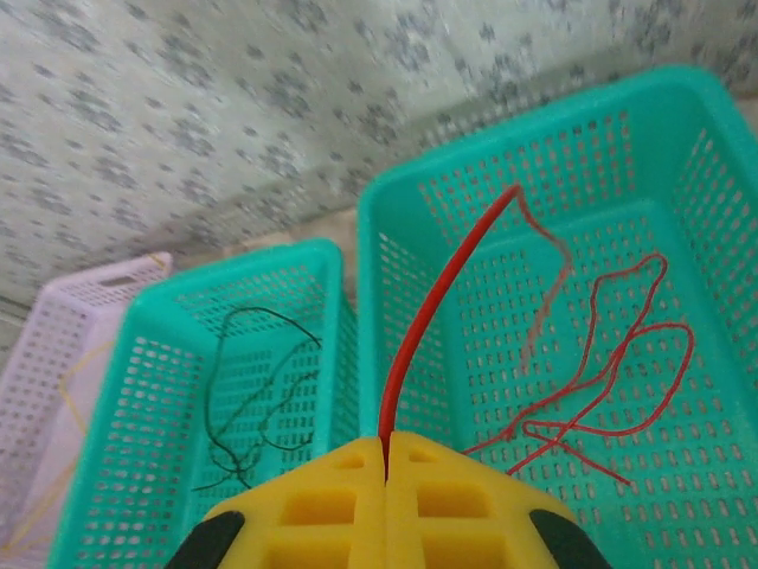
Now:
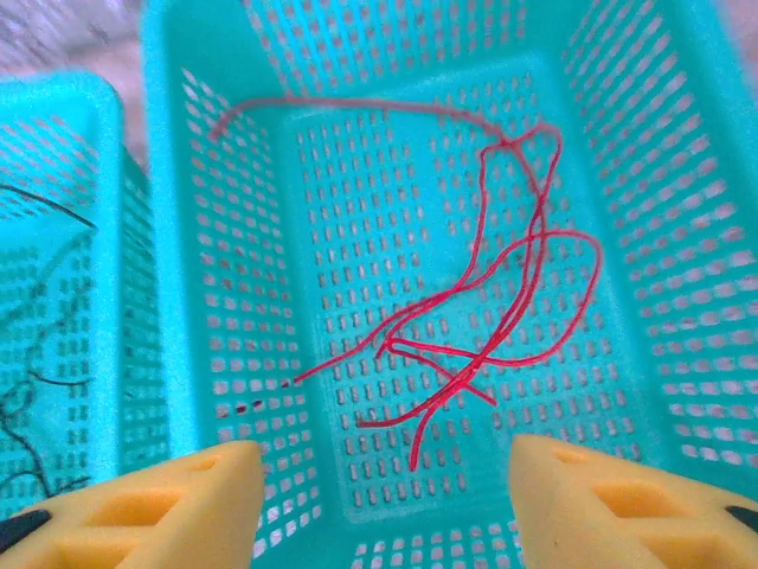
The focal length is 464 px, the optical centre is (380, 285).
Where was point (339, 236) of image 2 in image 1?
[486, 347]
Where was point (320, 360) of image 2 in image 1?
[468, 445]
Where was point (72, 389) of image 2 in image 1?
[285, 454]
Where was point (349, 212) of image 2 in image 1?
[494, 328]
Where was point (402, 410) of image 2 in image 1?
hidden
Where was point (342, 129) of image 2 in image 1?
[489, 265]
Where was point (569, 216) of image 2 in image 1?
[688, 331]
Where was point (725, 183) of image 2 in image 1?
out of view
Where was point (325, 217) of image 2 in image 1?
[475, 332]
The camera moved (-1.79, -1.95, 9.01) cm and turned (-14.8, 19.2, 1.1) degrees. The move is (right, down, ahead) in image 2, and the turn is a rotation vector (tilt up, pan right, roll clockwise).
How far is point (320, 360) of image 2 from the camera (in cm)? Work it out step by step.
Match in image 1: (468, 445)
Lens distortion: small
Without the rotation = (468, 445) rotated by (14.8, -19.2, -1.1) degrees = (311, 318)
Shift in y = 318 - 360 = -42 px
Pixels from centre = 318 - 285 = 33 px
Depth = (focal length · move down - pixels from centre · move ahead) / shift = (464 · (-1.95) - 33 · 9.01) / (-42) = (-904.8 - 297.33) / (-42) = -1202.13 / (-42) = 28.6 cm
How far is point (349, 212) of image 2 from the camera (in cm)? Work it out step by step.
Match in image 1: (494, 328)
Lens distortion: small
Without the rotation = (494, 328) rotated by (14.8, -19.2, -1.1) degrees = (335, 206)
Shift in x = 335 - 349 = -14 px
Pixels from centre = 335 - 380 = -45 px
Depth = (focal length · move right - pixels from centre · move ahead) / shift = (464 · (-1.79) - (-45) · 9.01) / (-14) = (-830.56 - (-405.45)) / (-14) = -425.11 / (-14) = 30.4 cm
